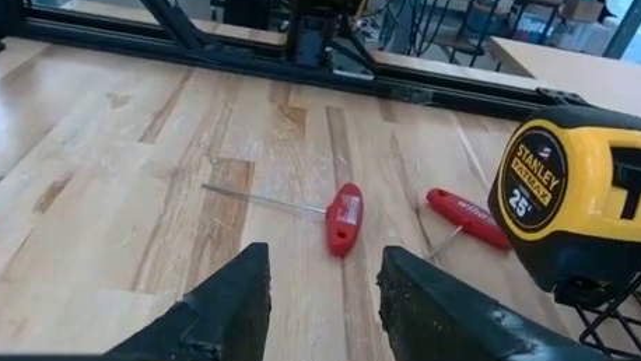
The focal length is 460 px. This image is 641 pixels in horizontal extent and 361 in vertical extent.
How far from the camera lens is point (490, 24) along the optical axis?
8.993 feet

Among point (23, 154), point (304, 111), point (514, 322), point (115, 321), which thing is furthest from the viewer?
point (304, 111)

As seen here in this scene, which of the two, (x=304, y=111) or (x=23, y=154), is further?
(x=304, y=111)

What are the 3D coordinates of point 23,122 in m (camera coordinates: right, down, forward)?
(-0.259, -0.051, 0.371)

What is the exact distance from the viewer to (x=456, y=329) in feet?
0.222

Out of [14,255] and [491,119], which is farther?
[491,119]

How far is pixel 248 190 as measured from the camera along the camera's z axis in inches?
14.12

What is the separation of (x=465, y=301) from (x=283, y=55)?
0.526m

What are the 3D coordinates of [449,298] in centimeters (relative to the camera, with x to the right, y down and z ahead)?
(2.1, 2.0, 7.6)

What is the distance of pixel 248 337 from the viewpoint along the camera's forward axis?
0.255 feet

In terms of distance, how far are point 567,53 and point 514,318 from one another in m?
1.142

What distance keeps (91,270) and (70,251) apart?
22 millimetres

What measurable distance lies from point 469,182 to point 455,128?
11.8 cm

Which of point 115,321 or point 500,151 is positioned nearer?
point 115,321

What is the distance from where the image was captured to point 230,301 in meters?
0.073

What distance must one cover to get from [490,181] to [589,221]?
25.1cm

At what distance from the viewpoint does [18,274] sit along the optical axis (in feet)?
0.802

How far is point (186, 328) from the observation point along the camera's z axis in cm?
6.3

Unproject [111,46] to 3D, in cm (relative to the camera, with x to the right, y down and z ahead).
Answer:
(-25.2, -16.1, 52.4)

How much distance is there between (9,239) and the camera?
0.263 m

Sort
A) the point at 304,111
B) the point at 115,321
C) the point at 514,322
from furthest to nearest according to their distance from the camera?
1. the point at 304,111
2. the point at 115,321
3. the point at 514,322

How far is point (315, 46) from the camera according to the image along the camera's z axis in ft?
1.799

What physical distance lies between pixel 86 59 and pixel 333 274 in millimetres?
396
